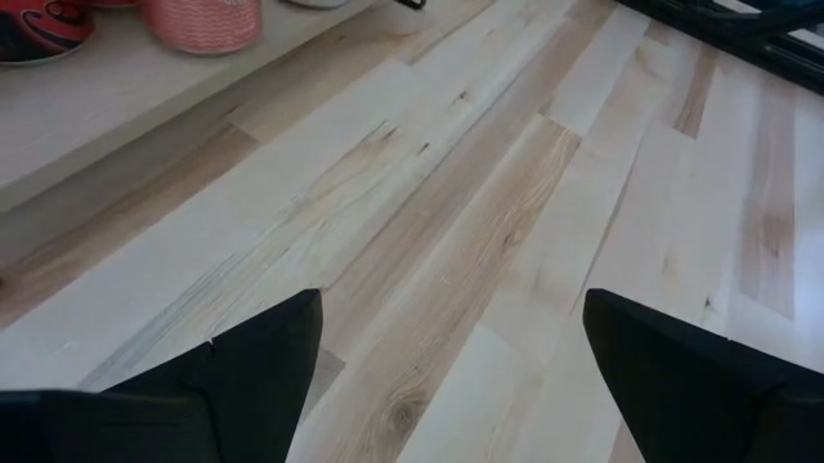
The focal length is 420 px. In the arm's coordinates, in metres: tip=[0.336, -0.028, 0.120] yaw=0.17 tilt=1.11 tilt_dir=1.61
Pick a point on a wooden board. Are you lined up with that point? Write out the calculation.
Wooden board: pixel (81, 103)
Where the gripper would land, going straight down: (376, 437)
Offset right in the picture: about -0.165 m
Offset up in the picture: about 0.122 m
Picture right, in the arm's axes = (cos(yaw), sin(yaw)) = (cos(0.17), sin(0.17)) = (0.986, 0.169)
Picture up, in the arm's axes = (-sin(yaw), cos(yaw)) = (-0.169, 0.986)
Move = offset right * picture right + offset up * picture up = -0.165 * (0.986, 0.169) + 0.122 * (-0.169, 0.986) = (-0.183, 0.092) m
Goal = tip + move = (0.336, -0.028) + (-0.183, 0.092) = (0.153, 0.064) m
Length of the move = sqrt((-0.183)^2 + 0.092^2) = 0.205 m
Lined up (within 0.02 m)? 0.205 >= 0.02, so no
